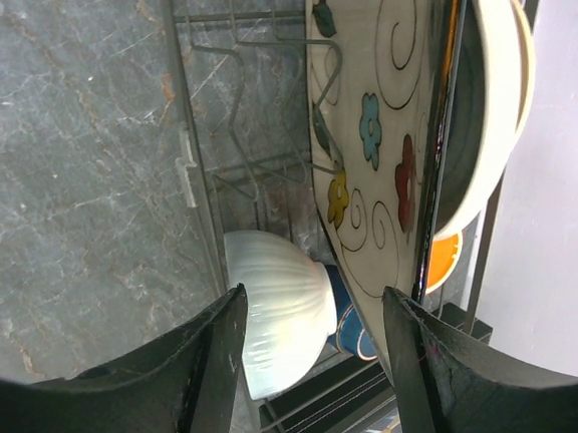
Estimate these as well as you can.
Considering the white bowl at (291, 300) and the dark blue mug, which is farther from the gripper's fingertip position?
dark blue mug
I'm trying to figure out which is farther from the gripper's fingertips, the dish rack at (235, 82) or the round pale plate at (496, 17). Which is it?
dish rack
